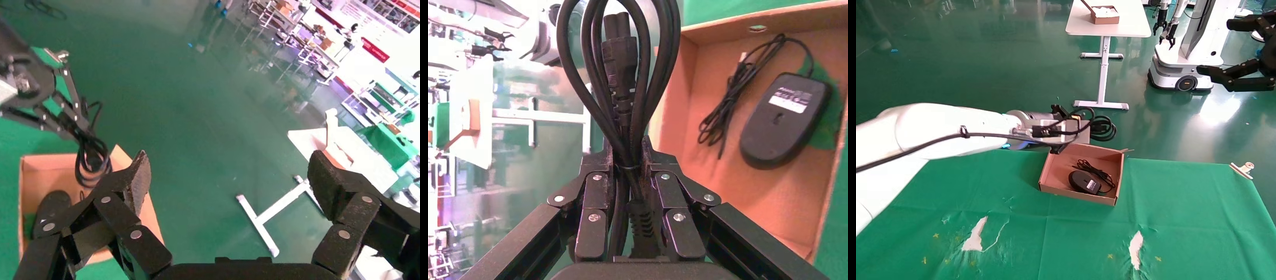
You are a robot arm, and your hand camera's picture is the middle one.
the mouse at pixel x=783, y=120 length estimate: 0.11 meters
